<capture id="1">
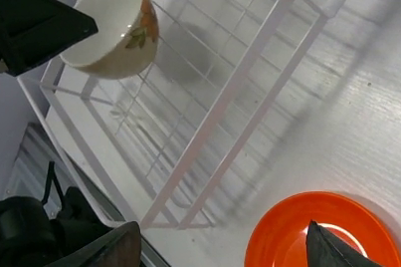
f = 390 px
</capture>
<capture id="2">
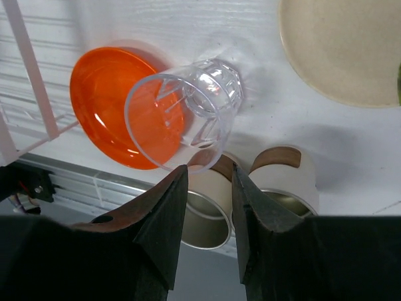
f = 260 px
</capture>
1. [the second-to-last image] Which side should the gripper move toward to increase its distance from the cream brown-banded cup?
Right
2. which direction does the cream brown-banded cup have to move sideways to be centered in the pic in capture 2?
Left
